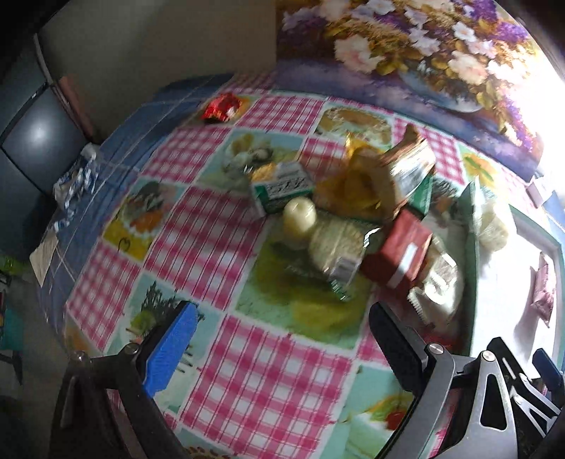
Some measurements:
Operator: Depth estimate for point 348,420, please. Answer in inches.
Robot: 5.2
Operator: Estimate how far from the lens point 194,249 is. Answer in inches.
Robot: 8.7
Operator: From the camera's point of view, is point 420,329 or point 254,143 farther away?
Robot: point 254,143
Operator: Find the distance between point 279,292 and point 339,171. Answer in inches.
Robot: 6.3
Operator: From this vantage point, how far off is point 401,212 (inches)?
Robot: 7.3
Operator: So which is further, point 339,171 or point 279,292?
Robot: point 339,171
